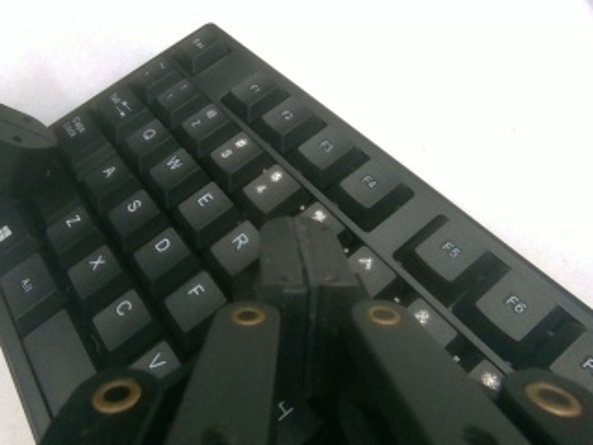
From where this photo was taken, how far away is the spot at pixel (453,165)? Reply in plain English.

The camera sees the spot at pixel (453,165) at a depth of 0.150 m.

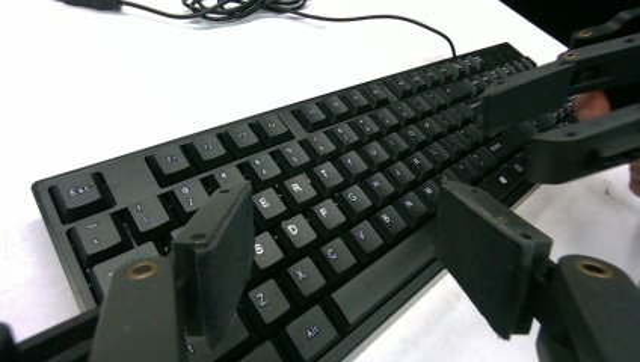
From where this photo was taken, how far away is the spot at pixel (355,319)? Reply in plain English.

The camera sees the spot at pixel (355,319) at a depth of 0.139 m.

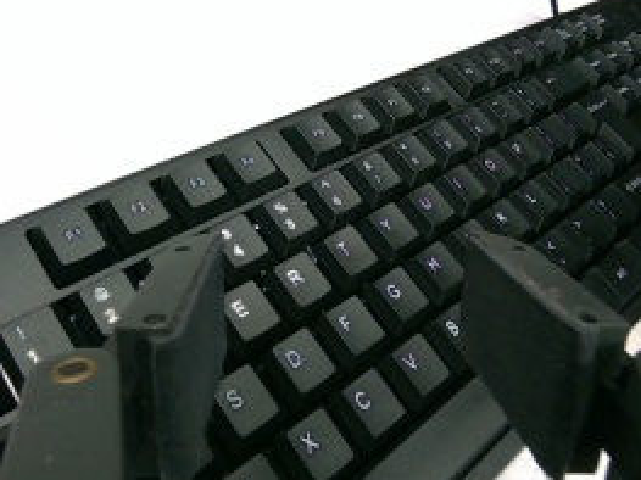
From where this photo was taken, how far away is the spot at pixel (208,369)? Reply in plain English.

The camera sees the spot at pixel (208,369) at a depth of 0.092 m.

